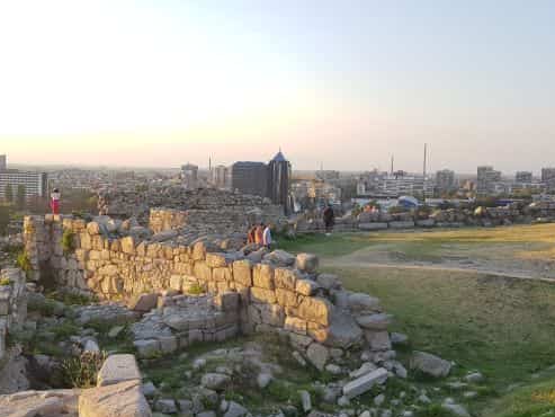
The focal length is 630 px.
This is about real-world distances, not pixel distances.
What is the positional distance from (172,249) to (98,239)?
271 cm

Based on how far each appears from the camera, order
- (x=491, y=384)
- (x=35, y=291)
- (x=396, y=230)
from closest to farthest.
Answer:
(x=491, y=384)
(x=35, y=291)
(x=396, y=230)

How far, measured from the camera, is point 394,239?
18460 mm

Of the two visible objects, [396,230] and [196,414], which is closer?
[196,414]

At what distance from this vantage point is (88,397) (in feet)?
17.0

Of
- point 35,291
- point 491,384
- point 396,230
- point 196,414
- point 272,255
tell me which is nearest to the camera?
point 196,414

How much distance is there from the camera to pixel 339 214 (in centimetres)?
3058

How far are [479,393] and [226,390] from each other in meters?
3.09

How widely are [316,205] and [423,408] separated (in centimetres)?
3153

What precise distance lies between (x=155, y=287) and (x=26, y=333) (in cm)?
356

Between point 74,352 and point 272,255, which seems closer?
point 74,352

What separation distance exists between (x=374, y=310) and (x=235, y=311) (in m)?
2.19

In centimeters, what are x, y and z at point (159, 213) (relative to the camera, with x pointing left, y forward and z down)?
(350, 1842, 16)

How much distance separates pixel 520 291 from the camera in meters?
11.4

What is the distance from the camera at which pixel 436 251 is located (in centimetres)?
1572

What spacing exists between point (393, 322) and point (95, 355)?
184 inches

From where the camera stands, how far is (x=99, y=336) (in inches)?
365

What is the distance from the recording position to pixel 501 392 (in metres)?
7.85

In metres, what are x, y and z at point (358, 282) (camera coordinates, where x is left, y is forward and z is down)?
(-1.57, 12.29, 1.44)

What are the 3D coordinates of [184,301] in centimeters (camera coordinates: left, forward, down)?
(151, 1001, 150)

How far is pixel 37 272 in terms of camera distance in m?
14.8

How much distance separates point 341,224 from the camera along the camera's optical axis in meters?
23.6

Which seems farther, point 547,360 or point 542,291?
point 542,291
